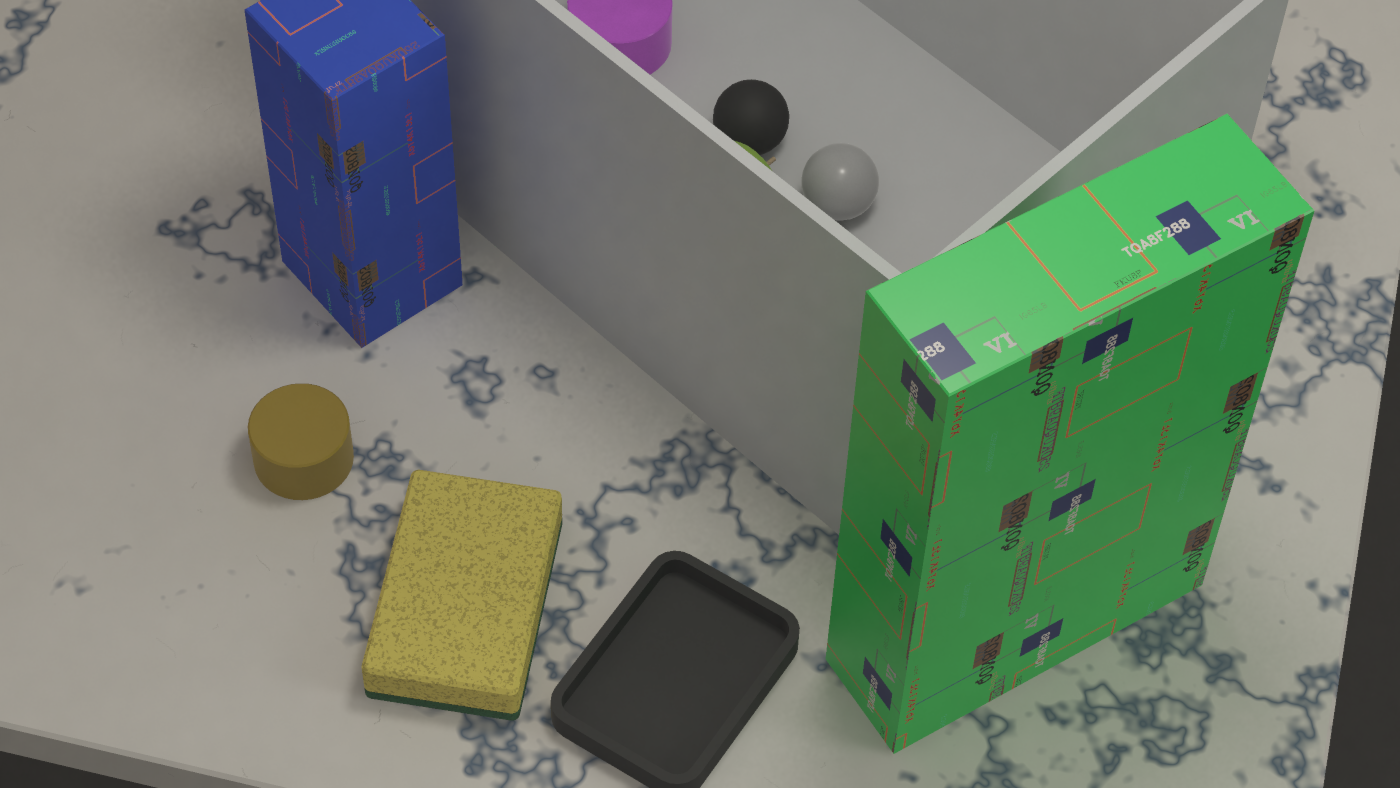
### For this image, determine the depth of the point at (461, 281). Use metres.
1.58 metres

### What's the depth of the tray located at (675, 673) in this frame (metres)?
1.46 metres

### Depth of the box located at (1055, 426) from the viewer (metres)?
1.27 metres

### Along the viewing direction, how far away is the cylinder located at (301, 441) (metres)?
1.49 metres

